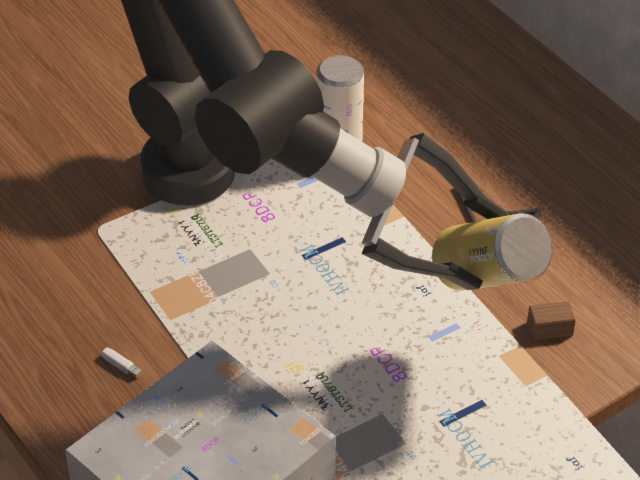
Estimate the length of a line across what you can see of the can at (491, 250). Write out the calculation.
True size ≈ 6.4 cm
Opposite edges: (487, 219), (496, 285)
Apparent size = sqrt((496 - 487)^2 + (285 - 219)^2) = 67 px
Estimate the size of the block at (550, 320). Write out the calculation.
True size ≈ 4.8 cm
Opposite edges: (528, 323), (574, 318)
Apparent size = sqrt((574 - 528)^2 + (323 - 318)^2) = 46 px
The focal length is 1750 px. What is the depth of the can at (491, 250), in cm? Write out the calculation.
Depth = focal length * true size / apparent size = 1750 * 6.4 / 67 = 167.2 cm
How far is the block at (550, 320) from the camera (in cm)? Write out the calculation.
Depth = focal length * true size / apparent size = 1750 * 4.8 / 46 = 182.6 cm
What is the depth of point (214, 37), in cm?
161.4
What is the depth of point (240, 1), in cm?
224.2
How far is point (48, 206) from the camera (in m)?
1.986
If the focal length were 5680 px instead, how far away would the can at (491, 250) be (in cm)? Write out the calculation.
Depth = focal length * true size / apparent size = 5680 * 6.4 / 67 = 542.6 cm
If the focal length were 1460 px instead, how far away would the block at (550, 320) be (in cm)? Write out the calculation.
Depth = focal length * true size / apparent size = 1460 * 4.8 / 46 = 152.3 cm
